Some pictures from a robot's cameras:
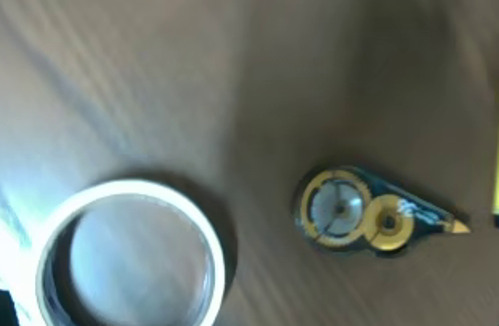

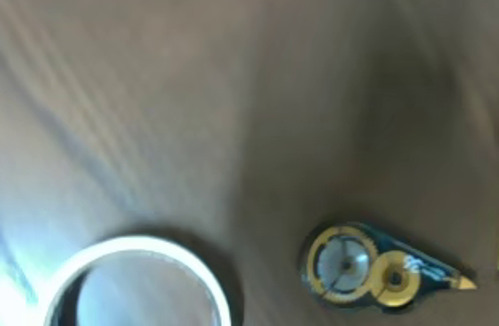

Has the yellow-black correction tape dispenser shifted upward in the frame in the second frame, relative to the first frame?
no
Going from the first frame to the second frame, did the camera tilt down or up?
up
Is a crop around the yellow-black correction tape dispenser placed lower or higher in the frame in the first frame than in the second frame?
higher
